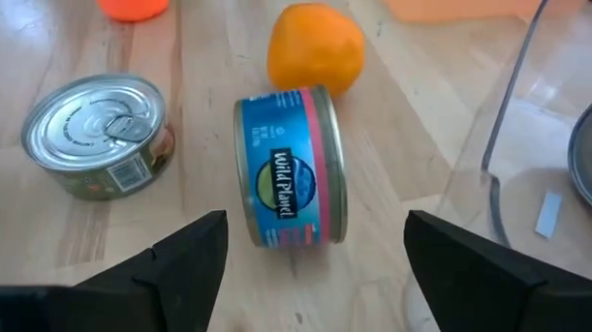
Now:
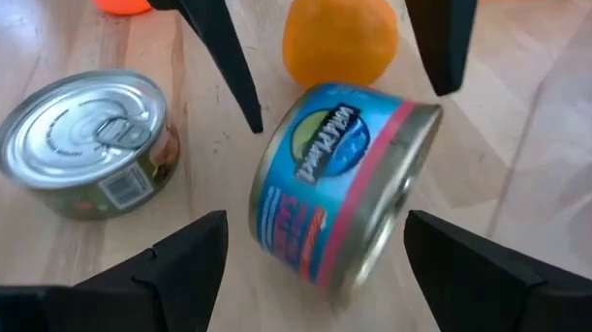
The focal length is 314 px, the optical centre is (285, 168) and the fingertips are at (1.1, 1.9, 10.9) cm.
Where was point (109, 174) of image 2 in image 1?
[116, 162]
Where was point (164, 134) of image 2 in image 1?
[162, 130]
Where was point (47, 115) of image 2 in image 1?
[64, 111]
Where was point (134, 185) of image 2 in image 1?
[136, 172]
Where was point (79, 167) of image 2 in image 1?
[91, 156]
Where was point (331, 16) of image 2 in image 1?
[306, 38]
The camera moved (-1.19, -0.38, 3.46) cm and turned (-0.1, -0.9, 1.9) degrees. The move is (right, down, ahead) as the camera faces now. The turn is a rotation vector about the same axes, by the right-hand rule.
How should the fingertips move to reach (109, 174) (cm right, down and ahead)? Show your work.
Same point in image 1: (116, 162)
Lens distortion: small
Corrected for the turn = (116, 162) rotated by (0.1, 0.9, -1.9) degrees = (122, 167)
Parallax in x = 122 - 109 = 13 px
Pixels from centre = 122 - 285 = -163 px
Depth = (focal length * move right - pixels from centre * move ahead) / parallax = (314 * (-1.19) - (-163) * 3.46) / 13 = (-373.66 - (-563.98)) / 13 = 190.32 / 13 = 14.6 cm
Right of the camera = (x - centre x) * depth / focal length = (109 - 285) * 14.6 / 314 = -8.2 cm
Down from the camera = (y - centre y) * depth / focal length = (174 - 168) * 14.6 / 314 = 0.3 cm
Offset = (right, down, depth) - fingertips = (-8.2, 0.3, 14.6) - (1.1, 1.9, 10.9) = (-9.3, -1.6, 3.7) cm
Would the fingertips close on that exact spot? no
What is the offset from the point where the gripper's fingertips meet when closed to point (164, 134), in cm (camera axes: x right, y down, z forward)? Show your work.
Same point in image 1: (162, 130)
Lens distortion: small
Corrected for the turn = (162, 130) rotated by (0.1, 0.9, -1.9) degrees = (166, 134)
Parallax in x = 166 - 164 = 2 px, too small to triangulate
Depth by eye ≈ 16.7 cm
Right of the camera = (x - centre x) * depth / focal length = (164 - 285) * 16.7 / 314 = -6.4 cm
Down from the camera = (y - centre y) * depth / focal length = (134 - 168) * 16.7 / 314 = -1.8 cm
Offset = (right, down, depth) - fingertips = (-6.4, -1.8, 16.7) - (1.1, 1.9, 10.9) = (-7.5, -3.7, 5.8) cm
Would the fingertips close on that exact spot? no
